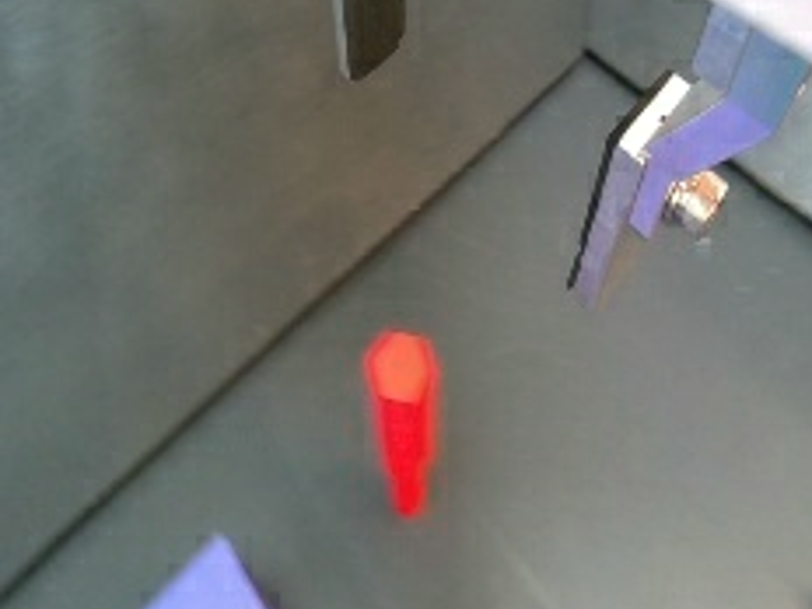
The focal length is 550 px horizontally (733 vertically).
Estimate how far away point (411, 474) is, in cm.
23.0
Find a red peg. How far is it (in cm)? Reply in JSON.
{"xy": [404, 372], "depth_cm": 19.2}
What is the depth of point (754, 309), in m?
0.328
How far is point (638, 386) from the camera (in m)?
0.303
